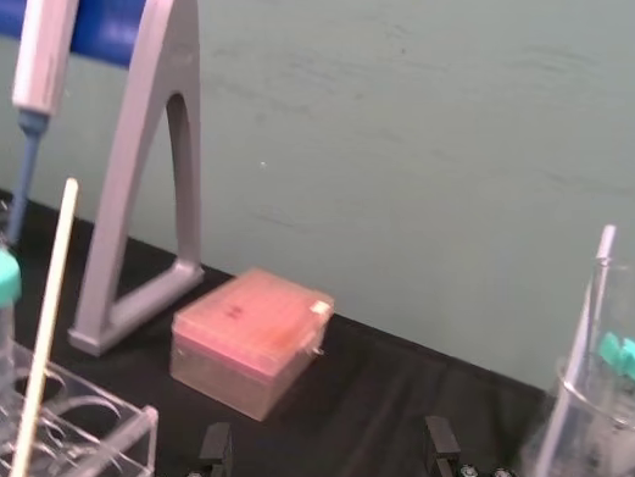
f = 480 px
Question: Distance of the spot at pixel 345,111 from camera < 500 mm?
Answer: No.

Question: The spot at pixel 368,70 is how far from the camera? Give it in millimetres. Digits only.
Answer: 690

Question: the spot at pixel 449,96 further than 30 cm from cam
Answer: Yes.

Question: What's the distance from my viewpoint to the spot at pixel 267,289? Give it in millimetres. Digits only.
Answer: 399

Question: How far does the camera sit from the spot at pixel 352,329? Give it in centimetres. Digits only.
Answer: 47.4

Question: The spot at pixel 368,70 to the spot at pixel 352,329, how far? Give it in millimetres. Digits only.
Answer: 393

